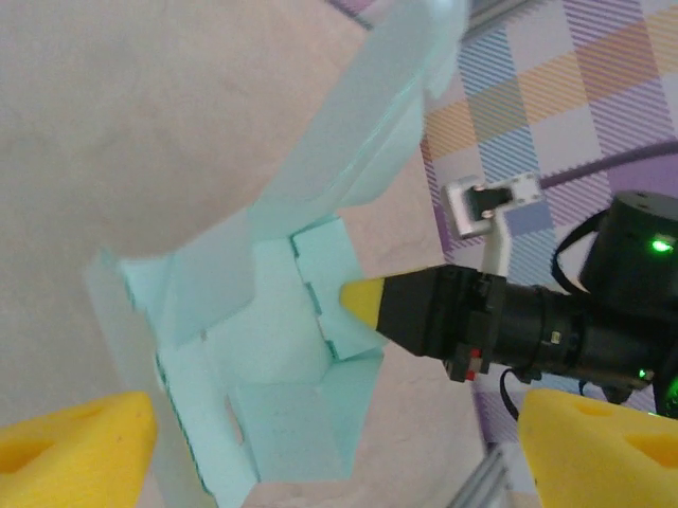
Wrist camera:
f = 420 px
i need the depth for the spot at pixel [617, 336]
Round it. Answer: 25 cm or so.
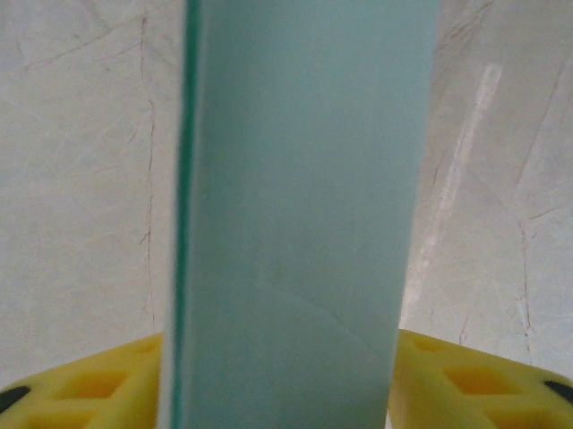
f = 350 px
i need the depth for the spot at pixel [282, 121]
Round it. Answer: 6 cm or so.
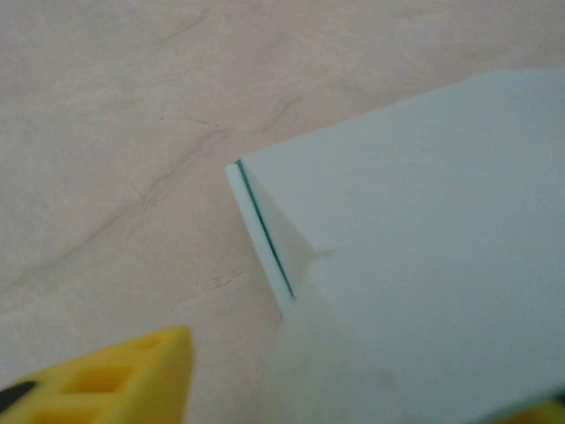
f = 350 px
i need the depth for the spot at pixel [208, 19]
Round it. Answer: 30 cm or so.
